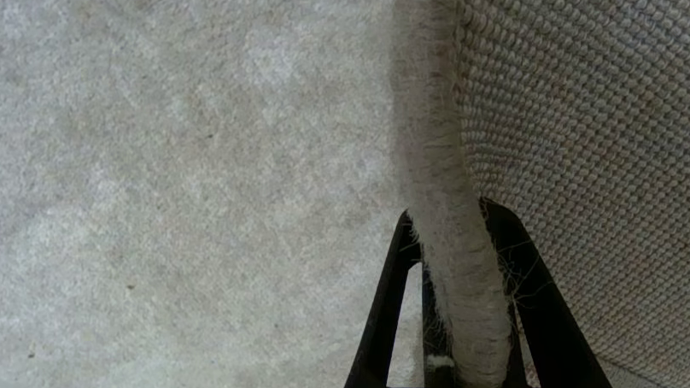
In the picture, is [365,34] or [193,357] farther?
[193,357]

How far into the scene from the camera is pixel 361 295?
1.005ft

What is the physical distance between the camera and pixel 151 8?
244mm

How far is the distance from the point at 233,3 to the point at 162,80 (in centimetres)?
4.7

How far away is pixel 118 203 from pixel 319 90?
11.8 centimetres

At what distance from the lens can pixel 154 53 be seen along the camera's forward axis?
0.252 metres

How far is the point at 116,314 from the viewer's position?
12.68 inches

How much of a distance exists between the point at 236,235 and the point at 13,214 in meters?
0.109

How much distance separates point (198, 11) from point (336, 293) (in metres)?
0.154

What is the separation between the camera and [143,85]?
0.850ft

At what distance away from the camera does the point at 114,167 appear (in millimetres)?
279

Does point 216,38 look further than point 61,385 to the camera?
No

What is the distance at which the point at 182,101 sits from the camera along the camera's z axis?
0.261m

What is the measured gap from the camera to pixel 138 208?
0.947ft

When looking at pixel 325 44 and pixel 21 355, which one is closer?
pixel 325 44

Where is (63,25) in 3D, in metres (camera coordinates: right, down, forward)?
(-0.115, -0.069, 0.249)

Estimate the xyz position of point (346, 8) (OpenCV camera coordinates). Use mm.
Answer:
(1, -76, 237)

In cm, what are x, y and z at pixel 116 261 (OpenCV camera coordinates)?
(-11.9, 3.6, 30.5)

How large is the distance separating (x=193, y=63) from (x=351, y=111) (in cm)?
7.0

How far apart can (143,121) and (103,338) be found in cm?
14.2

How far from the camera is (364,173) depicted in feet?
0.892
